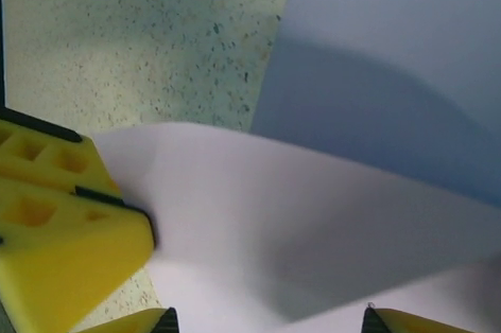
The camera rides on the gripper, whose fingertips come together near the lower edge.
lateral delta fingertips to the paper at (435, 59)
4.0 centimetres right
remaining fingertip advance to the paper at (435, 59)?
3.4 centimetres
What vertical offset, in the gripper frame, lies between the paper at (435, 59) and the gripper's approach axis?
5.3 centimetres up
